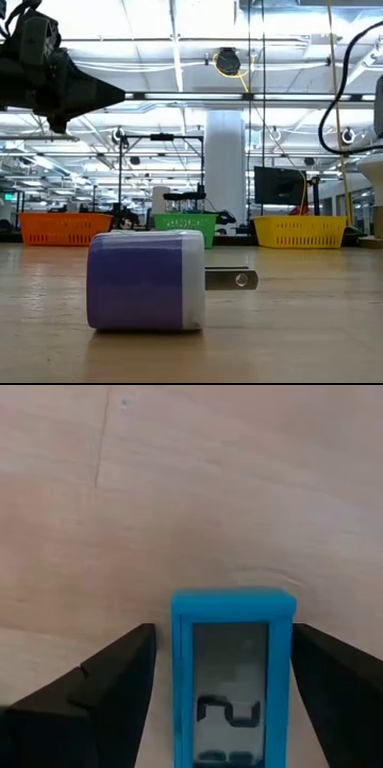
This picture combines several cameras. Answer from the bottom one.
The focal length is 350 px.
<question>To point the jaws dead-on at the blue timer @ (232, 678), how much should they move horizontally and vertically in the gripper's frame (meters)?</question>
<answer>Right 0.002 meters, then down 0.006 meters</answer>
